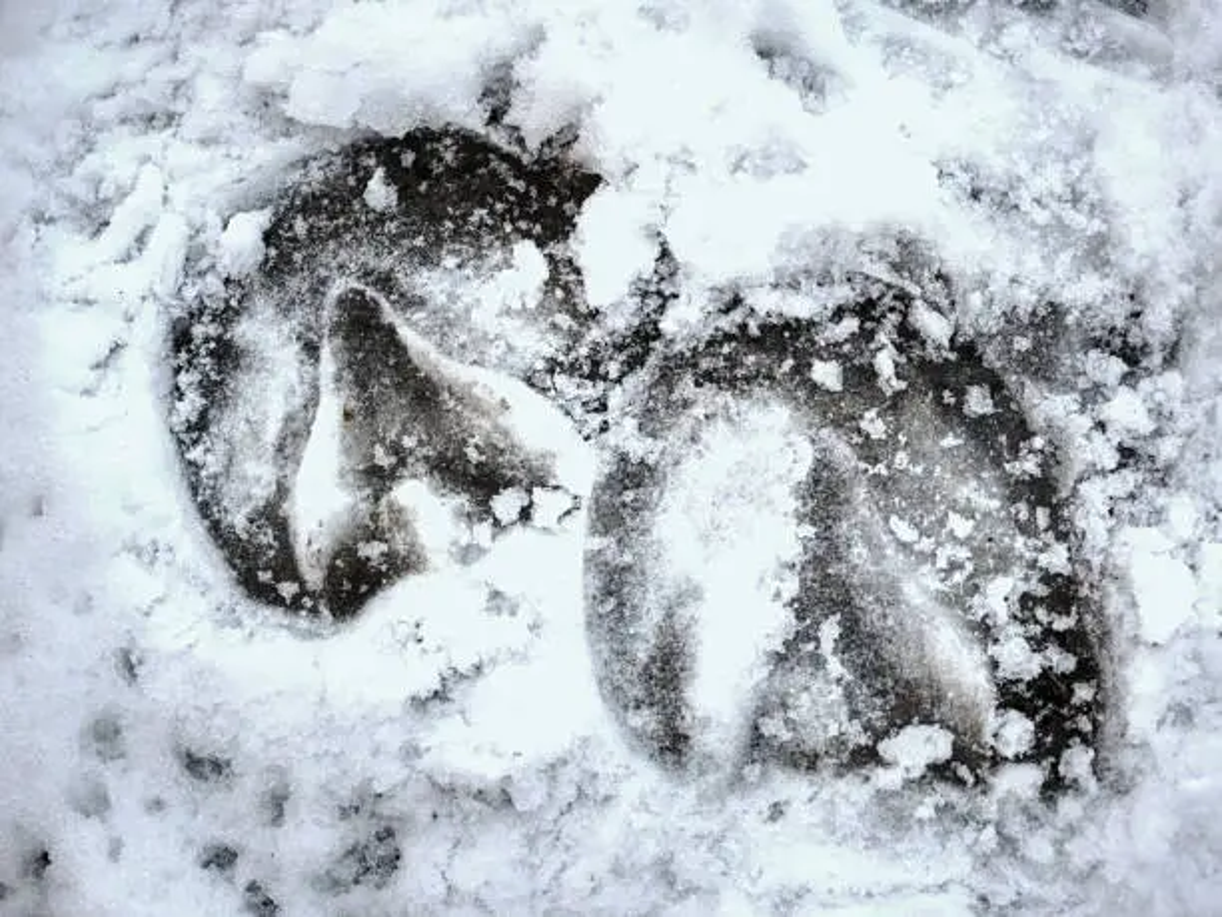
- Let me know the depth of the small snow chunk at (1157, 584). Round it.
- 0.37 m
- how big is the small snow chunk at (1157, 584) lengthwise
Round it.
- 0.03 m
